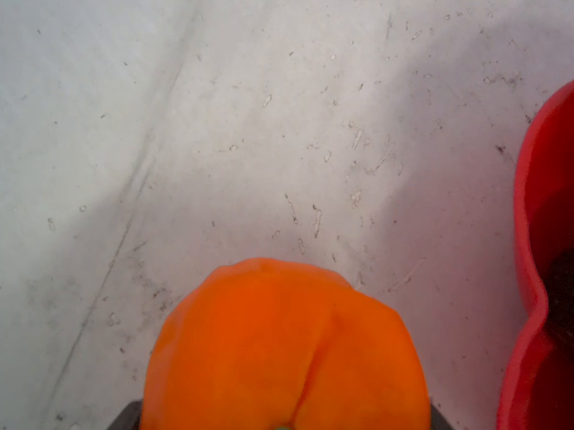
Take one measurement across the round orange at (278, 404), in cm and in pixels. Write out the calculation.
Actual size ≈ 5.8 cm
Endpoints: (143, 404), (429, 404)
Size in the image = 429 - 143 = 286 px
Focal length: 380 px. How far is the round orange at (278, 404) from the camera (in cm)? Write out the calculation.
Depth = focal length · actual size / size in the image = 380 · 5.8 / 286 = 7.7 cm
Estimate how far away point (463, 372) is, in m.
0.14
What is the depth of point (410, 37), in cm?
17.1
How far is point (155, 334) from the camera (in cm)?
12.9
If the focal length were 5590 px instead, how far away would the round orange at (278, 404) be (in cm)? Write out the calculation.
Depth = focal length · actual size / size in the image = 5590 · 5.8 / 286 = 113.4 cm
